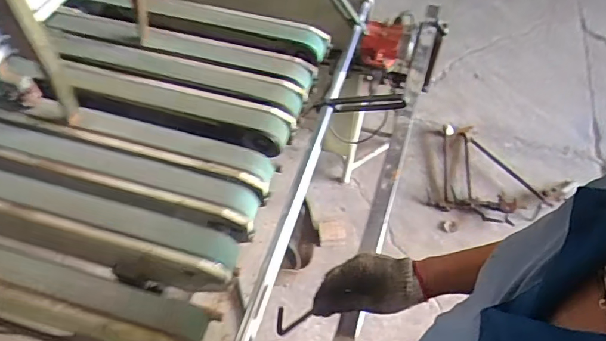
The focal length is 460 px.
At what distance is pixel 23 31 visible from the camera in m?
0.62

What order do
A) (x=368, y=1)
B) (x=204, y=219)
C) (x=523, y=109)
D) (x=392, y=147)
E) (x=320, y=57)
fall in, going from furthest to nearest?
(x=523, y=109), (x=368, y=1), (x=320, y=57), (x=392, y=147), (x=204, y=219)

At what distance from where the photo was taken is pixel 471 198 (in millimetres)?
1640

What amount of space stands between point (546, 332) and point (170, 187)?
562 mm

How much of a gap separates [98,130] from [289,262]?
2.873 feet

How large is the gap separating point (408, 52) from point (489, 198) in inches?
30.73

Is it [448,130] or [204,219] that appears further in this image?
[448,130]

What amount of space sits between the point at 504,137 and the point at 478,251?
1.37 m

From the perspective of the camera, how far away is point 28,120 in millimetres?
756

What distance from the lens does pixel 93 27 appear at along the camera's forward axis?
89.7 cm

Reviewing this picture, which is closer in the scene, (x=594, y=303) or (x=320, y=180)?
(x=594, y=303)

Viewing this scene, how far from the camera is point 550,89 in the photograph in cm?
188.7

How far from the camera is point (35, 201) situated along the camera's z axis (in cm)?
67.5

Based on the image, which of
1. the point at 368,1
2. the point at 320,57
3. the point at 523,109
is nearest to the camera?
the point at 320,57

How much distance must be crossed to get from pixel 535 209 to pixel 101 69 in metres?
1.40

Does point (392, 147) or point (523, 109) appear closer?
point (392, 147)

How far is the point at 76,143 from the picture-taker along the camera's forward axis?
0.74 m

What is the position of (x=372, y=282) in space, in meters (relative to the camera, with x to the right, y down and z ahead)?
(0.086, 0.138, 0.566)

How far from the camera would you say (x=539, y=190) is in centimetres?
160.8

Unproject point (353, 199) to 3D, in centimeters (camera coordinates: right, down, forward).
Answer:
(18.4, 10.5, 165.9)

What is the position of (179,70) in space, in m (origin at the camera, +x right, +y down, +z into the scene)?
(-0.222, -0.181, 0.827)

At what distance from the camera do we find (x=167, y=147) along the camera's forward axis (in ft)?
2.39

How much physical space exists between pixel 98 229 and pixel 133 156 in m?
0.13
